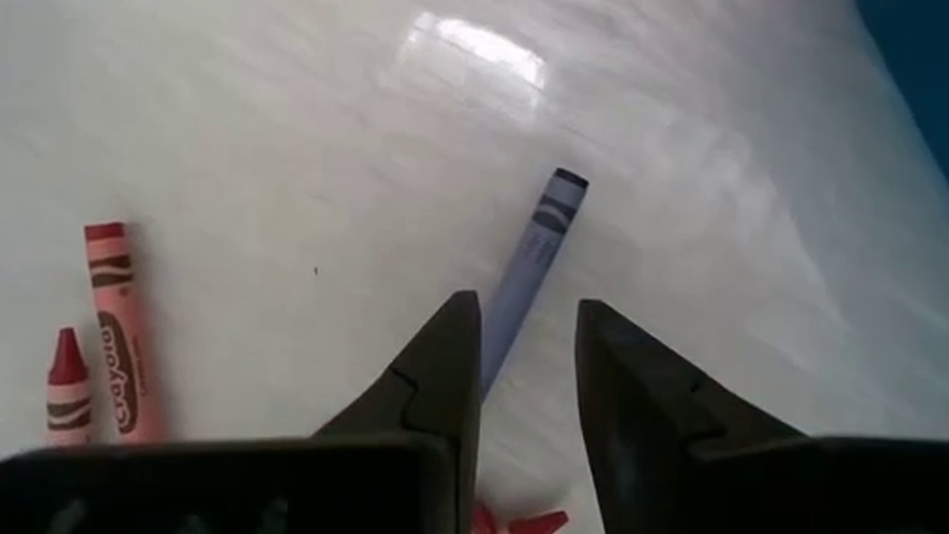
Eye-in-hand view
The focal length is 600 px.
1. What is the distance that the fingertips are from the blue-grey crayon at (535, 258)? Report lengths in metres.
My estimate: 0.032 metres.
